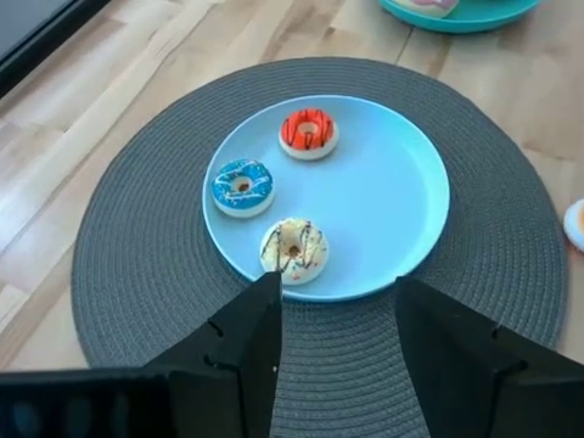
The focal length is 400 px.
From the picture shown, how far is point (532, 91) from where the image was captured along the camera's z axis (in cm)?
34.9

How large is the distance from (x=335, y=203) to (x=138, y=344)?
0.170 meters

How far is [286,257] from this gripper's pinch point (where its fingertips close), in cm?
15.8

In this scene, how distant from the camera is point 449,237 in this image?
0.283 m

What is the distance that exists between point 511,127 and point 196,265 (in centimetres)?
28.5

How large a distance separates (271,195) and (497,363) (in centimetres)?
24.8

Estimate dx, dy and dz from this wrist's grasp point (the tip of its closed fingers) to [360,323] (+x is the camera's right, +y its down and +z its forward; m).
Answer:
(0.031, 0.048, 0.148)

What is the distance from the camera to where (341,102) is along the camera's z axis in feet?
1.131

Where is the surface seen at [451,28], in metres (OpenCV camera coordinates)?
(0.158, -0.188, 0.383)

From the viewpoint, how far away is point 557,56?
14.56 inches

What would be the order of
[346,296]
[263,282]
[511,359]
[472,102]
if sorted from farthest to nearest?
[472,102]
[346,296]
[263,282]
[511,359]

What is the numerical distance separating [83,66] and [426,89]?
344mm

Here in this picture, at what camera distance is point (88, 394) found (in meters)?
0.035

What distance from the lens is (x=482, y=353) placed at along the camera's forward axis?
0.064 meters

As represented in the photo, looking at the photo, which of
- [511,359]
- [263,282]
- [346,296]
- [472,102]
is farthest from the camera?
[472,102]

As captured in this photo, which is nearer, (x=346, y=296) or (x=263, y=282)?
(x=263, y=282)

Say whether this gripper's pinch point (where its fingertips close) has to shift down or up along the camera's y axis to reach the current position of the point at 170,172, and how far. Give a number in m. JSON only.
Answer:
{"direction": "up", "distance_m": 0.059}

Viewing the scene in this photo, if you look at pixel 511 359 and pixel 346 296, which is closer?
pixel 511 359

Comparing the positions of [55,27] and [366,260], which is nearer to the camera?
[366,260]

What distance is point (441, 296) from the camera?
0.295 ft

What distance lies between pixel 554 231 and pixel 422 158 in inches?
4.33

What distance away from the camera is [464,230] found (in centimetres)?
28.5

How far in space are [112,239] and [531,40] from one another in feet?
1.412

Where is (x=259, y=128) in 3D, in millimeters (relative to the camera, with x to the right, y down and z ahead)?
(-27, -77, 336)

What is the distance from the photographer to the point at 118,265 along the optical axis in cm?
29.1

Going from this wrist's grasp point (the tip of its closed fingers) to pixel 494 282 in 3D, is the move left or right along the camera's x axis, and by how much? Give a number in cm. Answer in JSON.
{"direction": "right", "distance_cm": 12.5}

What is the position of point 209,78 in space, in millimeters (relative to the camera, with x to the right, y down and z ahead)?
(-80, -137, 388)
